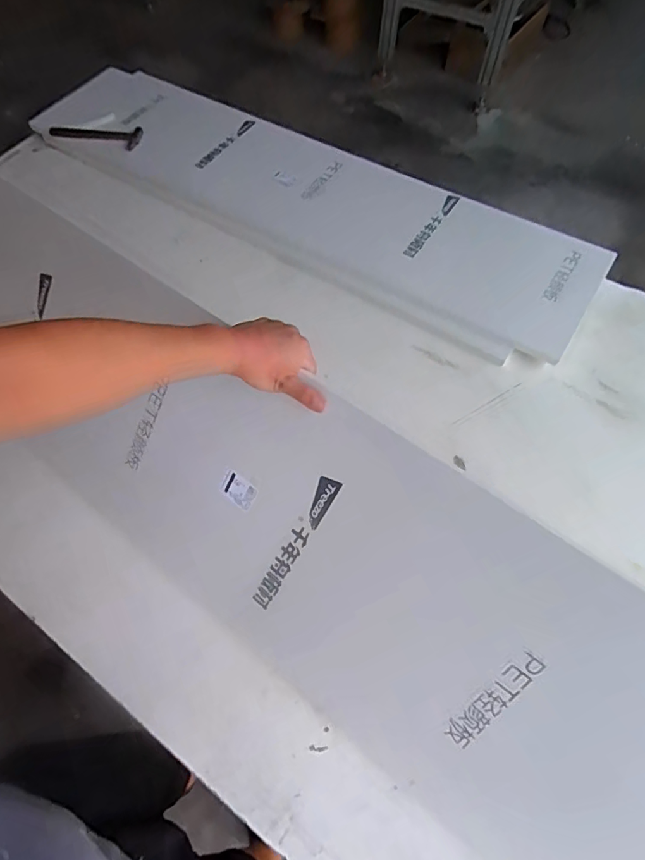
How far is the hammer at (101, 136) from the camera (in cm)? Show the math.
Edge pixels: (48, 133), (143, 133)
Real size parallel to the image plane ≈ 23.9 cm
Size in pixels = 143 - 48 = 95 px
Focal length ≈ 460 px
Distance = focal length · real size / size in pixels = 460 · 23.9 / 95 = 115.7 cm
